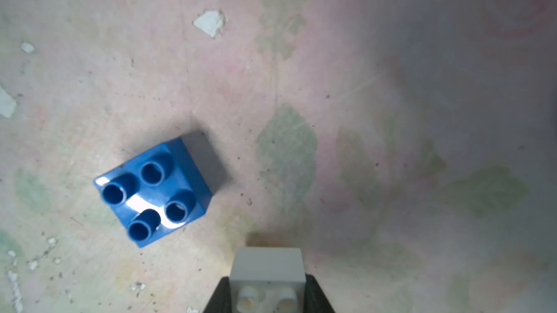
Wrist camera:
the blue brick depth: 3.3 in.
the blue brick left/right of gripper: Left.
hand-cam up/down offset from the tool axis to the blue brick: 1.6 in up.
